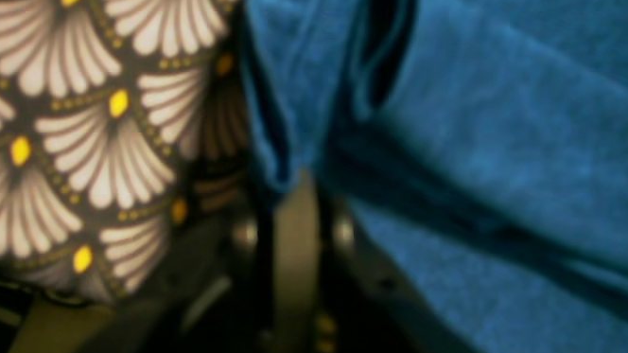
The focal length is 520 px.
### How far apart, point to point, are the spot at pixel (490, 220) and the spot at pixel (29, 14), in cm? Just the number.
12.2

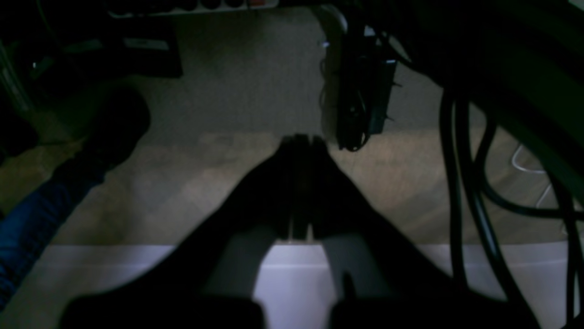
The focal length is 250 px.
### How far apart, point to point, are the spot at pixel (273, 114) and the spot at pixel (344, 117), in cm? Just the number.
19.7

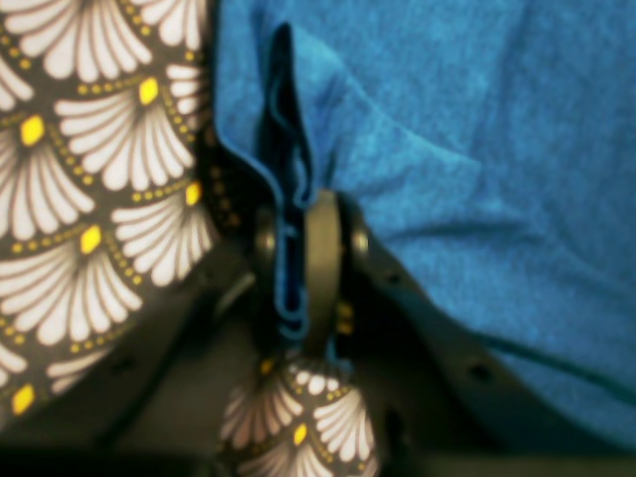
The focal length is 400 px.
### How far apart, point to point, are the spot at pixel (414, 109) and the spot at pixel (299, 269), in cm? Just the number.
7.0

